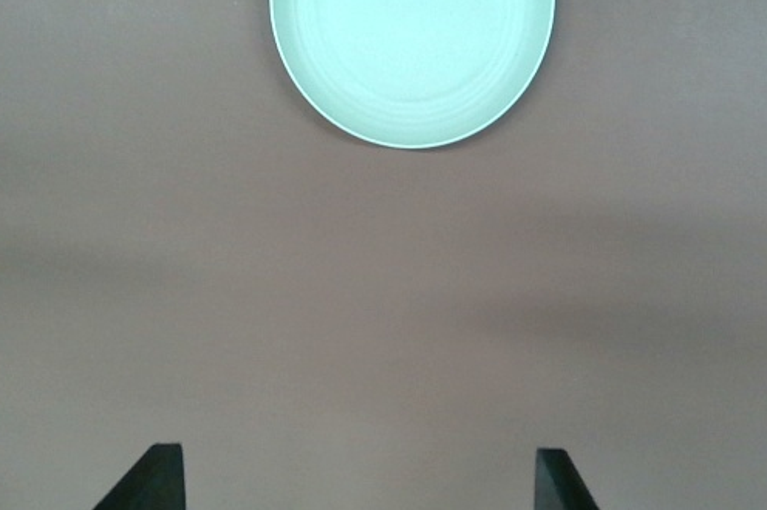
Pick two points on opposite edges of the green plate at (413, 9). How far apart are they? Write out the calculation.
Physical size ≈ 22.6 cm
Edge pixels: (271, 9), (552, 9)
Size in pixels = 552 - 271 = 281 px
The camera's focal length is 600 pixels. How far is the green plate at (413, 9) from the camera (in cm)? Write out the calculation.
Depth = focal length * physical size / size in pixels = 600 * 22.6 / 281 = 48.3 cm
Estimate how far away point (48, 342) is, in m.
0.583
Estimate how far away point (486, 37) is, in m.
0.497
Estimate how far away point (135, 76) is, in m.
0.511
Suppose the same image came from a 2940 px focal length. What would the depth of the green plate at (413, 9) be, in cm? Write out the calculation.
Depth = focal length * physical size / size in pixels = 2940 * 22.6 / 281 = 236.5 cm
